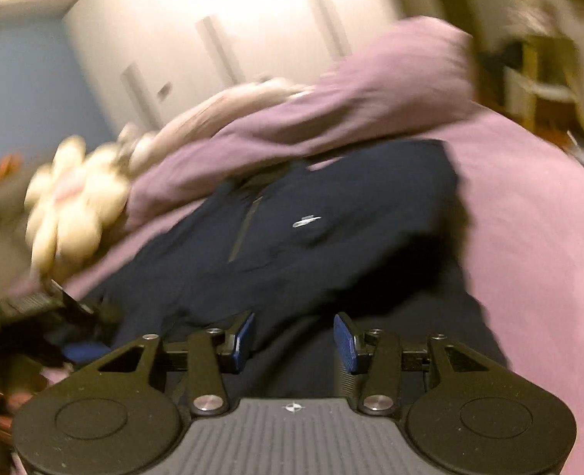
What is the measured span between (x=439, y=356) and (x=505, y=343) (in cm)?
15.4

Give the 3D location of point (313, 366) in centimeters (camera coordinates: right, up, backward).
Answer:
(1.6, -9.5, -19.7)

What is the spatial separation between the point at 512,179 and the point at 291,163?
0.420 metres

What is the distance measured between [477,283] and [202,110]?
81.9 cm

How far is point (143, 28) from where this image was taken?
1.642 m

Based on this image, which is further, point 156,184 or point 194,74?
point 194,74

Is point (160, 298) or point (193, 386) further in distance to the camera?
point (160, 298)

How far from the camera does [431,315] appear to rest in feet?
0.633

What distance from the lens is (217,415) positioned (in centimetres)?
5.2

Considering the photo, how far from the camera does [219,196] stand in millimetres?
554

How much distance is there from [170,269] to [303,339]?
0.309m

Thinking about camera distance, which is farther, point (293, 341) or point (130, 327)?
point (130, 327)

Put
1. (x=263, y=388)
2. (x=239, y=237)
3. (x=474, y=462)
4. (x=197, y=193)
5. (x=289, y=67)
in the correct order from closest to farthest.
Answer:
1. (x=474, y=462)
2. (x=263, y=388)
3. (x=239, y=237)
4. (x=197, y=193)
5. (x=289, y=67)

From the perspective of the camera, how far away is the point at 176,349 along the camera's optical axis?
84 mm

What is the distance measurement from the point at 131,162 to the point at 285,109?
0.567m

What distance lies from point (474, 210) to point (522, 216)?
63 mm

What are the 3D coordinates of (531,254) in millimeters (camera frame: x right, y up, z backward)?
(233, -13, -207)

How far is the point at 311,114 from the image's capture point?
1.895 feet

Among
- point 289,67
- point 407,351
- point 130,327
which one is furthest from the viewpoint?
point 289,67

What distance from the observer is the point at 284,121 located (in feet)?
2.011

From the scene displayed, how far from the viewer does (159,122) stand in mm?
2143

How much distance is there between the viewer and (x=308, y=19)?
1.600m

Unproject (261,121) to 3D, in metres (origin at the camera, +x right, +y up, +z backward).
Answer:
(-0.075, 0.281, -0.656)
